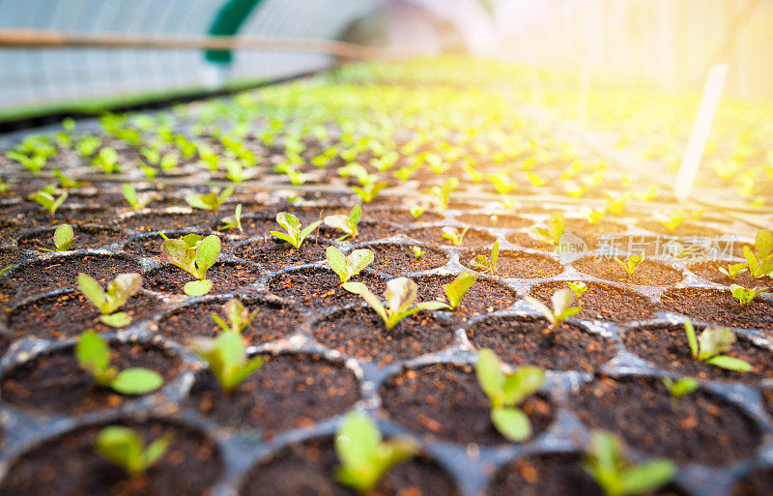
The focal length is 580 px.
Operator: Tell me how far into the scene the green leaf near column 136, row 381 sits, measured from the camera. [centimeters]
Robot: 14.5 cm from the camera.
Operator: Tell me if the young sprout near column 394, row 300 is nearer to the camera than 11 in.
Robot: yes
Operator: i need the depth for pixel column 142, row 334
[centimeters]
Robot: It's about 17.3 cm away.
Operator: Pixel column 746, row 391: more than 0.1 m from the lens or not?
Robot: yes
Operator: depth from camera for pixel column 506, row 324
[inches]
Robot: Its depth is about 7.5 in.
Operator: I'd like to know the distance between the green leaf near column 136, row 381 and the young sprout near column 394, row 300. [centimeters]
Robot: I'd say 7.6 cm.
